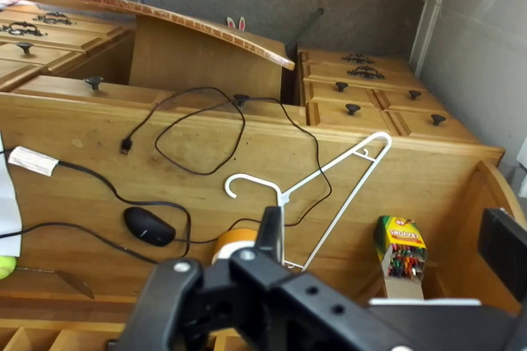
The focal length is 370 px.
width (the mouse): 0.054 meters
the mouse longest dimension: 0.105 meters
